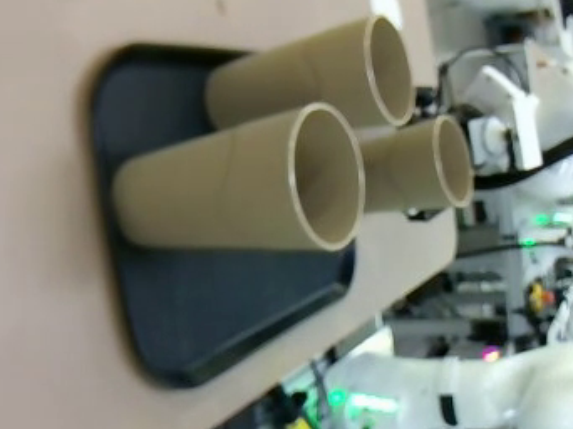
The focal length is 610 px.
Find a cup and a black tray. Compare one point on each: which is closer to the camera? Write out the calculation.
Cup: at (268, 183), depth ≈ 32.3 cm
Black tray: at (201, 305), depth ≈ 48.5 cm
Comparison: 32.3 < 48.5
Closer to the camera: cup
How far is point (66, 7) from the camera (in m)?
0.360
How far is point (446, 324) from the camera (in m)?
2.662
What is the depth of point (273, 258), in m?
0.579
